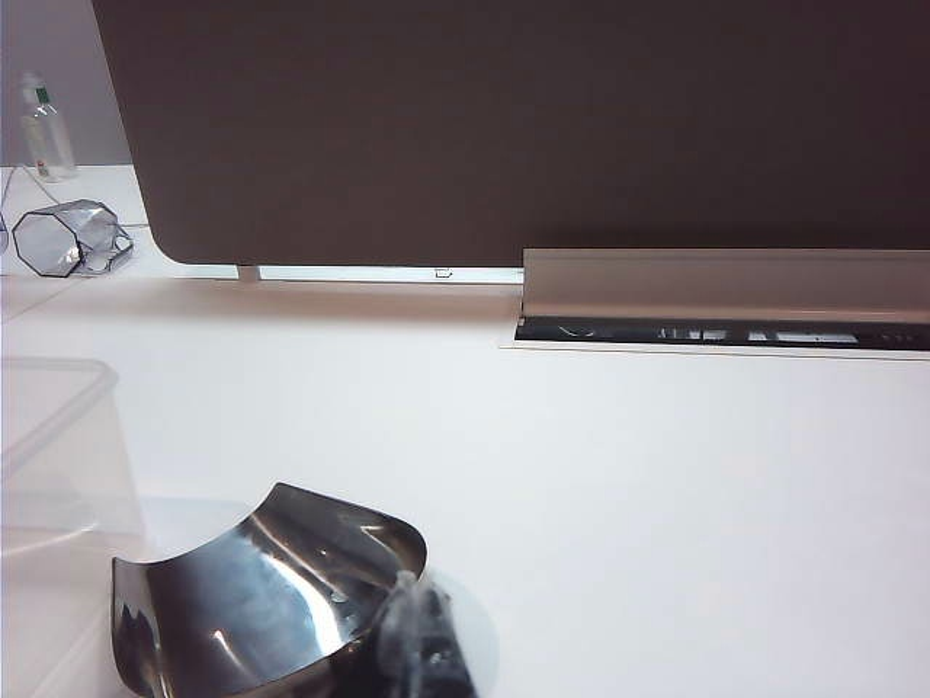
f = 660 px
Before grasping the box at (51, 438), does the gripper need to go left? True or false?
true
Tool tip moves 0.1 m along its heading. Still short of the box at (51, 438) afterwards? True or false?
true
